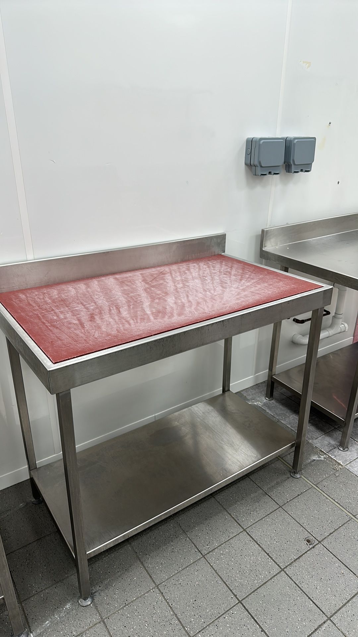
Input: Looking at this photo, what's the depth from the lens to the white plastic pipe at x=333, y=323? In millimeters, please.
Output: 3069 millimeters
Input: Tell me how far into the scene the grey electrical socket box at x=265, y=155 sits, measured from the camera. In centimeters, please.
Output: 234.9 centimeters
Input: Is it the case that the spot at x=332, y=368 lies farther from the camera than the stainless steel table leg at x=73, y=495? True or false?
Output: true
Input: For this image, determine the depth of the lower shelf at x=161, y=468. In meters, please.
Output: 2.210 meters
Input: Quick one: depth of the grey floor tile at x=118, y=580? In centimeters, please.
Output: 193.9 centimeters
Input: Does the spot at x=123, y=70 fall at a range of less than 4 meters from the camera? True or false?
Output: true
